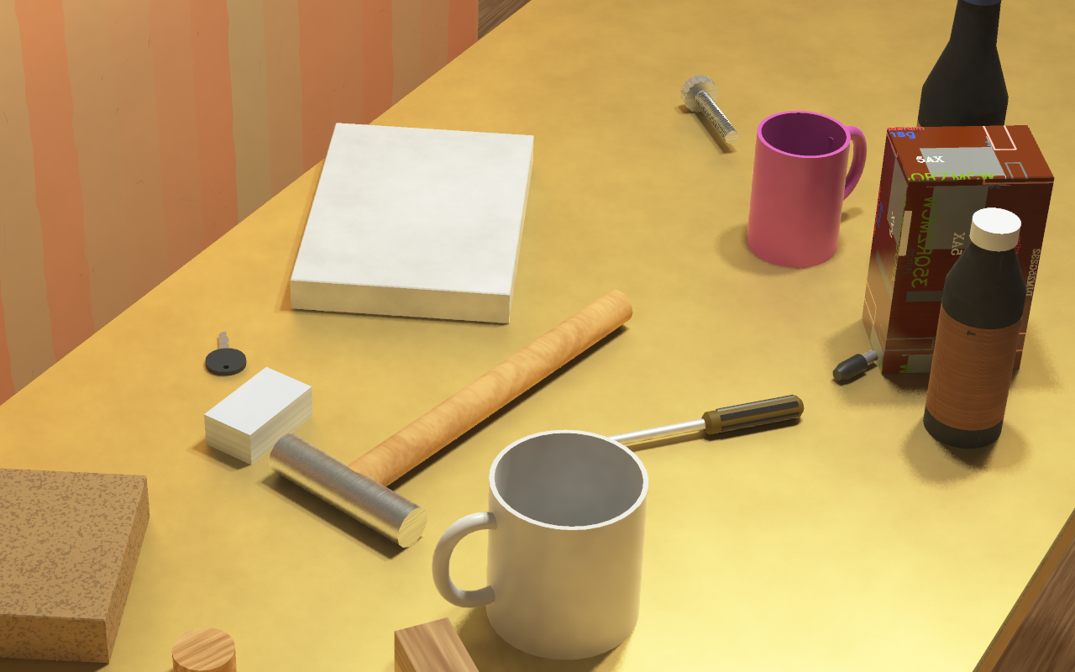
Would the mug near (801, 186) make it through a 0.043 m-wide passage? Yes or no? No
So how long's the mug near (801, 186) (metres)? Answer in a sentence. It comes to about 0.11 m.
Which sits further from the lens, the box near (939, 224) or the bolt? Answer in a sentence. The bolt lies farther out.
